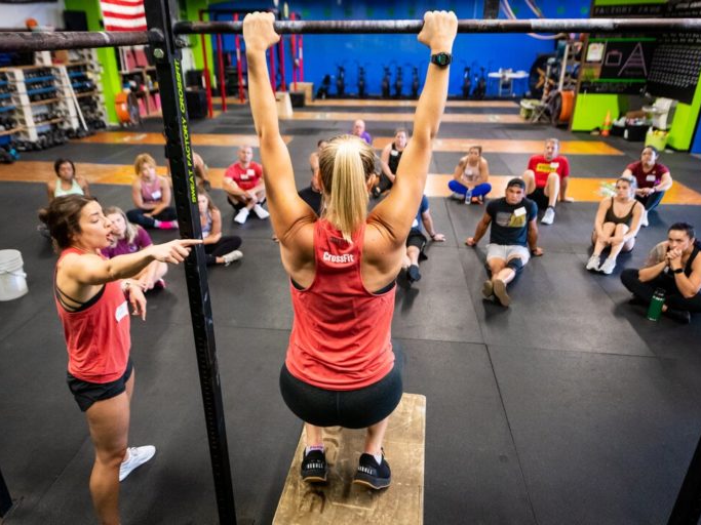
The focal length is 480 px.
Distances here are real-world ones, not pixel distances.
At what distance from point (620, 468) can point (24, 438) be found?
357 cm

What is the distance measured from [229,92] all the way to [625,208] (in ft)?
53.1

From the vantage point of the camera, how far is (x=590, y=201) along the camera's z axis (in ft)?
24.0

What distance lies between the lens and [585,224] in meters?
6.50

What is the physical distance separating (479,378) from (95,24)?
1345 centimetres

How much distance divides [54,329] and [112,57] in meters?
10.6

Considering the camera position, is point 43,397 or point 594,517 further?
point 43,397

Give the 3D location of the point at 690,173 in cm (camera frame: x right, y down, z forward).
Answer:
(594, -155, 855)

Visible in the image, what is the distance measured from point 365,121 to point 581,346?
1068 centimetres

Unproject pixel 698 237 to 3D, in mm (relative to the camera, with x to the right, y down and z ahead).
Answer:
(4238, -307, 5954)

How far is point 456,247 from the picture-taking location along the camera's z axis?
5.82m

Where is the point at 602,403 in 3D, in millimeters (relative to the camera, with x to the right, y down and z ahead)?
(1719, 961, 3319)

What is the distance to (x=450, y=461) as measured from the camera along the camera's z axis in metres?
2.83

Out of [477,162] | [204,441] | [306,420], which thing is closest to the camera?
[306,420]

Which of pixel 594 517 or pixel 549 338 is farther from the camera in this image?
pixel 549 338

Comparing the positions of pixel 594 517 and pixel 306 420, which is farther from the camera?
pixel 594 517

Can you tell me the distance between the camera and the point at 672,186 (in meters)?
7.85

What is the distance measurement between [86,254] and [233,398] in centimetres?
179

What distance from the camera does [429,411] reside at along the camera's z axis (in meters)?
3.23

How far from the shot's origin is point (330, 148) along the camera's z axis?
1434 mm

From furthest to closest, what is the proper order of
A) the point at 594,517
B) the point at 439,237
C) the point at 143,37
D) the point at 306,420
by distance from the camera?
the point at 439,237 → the point at 594,517 → the point at 306,420 → the point at 143,37

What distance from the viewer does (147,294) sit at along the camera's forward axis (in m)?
4.73

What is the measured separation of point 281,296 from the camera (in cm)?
471
